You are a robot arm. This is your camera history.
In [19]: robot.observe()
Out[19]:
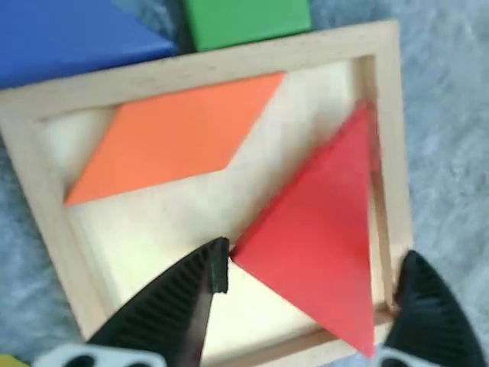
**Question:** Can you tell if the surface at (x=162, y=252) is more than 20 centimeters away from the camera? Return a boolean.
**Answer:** false

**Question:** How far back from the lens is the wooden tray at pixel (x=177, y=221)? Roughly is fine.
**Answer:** ~12 centimeters

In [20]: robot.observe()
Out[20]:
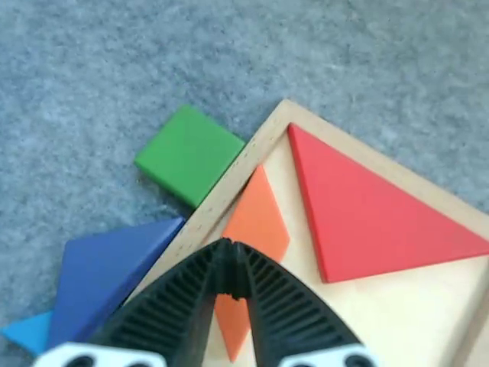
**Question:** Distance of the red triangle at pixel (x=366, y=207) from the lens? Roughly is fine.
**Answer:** ~14 centimeters

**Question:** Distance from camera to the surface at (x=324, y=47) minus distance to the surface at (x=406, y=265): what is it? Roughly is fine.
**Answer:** ~4 centimeters

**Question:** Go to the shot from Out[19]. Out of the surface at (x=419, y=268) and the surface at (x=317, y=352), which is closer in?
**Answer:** the surface at (x=419, y=268)

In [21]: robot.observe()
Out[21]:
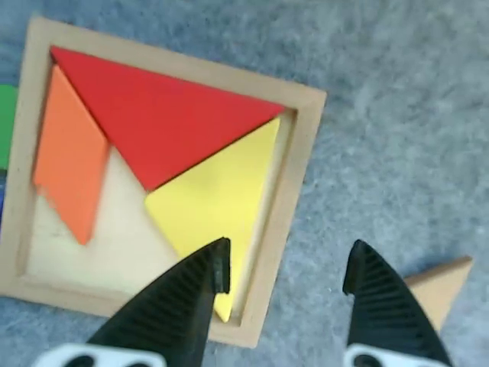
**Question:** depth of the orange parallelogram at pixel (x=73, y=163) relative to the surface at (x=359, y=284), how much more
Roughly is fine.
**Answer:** ~5 centimeters

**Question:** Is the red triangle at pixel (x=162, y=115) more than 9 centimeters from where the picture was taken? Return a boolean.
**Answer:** true

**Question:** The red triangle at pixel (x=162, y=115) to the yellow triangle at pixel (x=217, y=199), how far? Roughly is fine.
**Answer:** ~4 centimeters

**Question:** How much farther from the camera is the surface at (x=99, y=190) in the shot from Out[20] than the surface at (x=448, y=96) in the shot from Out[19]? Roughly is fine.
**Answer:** 2 centimeters

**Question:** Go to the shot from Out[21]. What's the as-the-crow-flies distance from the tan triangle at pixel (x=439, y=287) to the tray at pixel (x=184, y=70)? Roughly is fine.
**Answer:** ~15 centimeters

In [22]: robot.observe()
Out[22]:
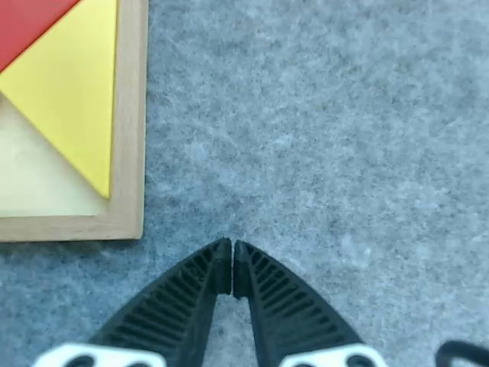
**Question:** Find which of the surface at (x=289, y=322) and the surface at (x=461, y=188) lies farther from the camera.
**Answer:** the surface at (x=461, y=188)

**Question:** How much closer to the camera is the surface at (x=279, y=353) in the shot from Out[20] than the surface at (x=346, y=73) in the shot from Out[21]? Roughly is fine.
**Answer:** 7 centimeters

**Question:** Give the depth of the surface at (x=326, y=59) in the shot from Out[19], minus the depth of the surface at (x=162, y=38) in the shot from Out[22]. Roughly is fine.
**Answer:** -4 centimeters

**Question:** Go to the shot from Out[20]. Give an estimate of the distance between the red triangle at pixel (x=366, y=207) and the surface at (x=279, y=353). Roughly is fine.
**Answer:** ~8 centimeters

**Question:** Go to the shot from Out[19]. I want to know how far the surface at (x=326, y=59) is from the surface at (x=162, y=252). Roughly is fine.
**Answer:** ~8 centimeters

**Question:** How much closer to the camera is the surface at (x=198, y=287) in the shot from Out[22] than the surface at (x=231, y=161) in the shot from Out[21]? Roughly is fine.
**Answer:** 4 centimeters

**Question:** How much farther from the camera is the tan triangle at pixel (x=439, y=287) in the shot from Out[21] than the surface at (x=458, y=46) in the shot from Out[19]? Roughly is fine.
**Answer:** 3 centimeters

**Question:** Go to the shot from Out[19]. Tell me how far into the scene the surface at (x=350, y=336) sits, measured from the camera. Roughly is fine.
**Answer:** ~13 centimeters

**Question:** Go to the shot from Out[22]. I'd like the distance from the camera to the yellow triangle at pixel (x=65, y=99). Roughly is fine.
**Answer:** ~14 centimeters

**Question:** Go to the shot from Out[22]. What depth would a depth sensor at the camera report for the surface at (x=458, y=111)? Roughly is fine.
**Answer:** ~14 centimeters

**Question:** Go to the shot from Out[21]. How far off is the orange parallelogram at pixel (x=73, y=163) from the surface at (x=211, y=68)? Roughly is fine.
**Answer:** ~7 centimeters

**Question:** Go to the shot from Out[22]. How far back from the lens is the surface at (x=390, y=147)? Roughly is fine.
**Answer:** ~14 centimeters

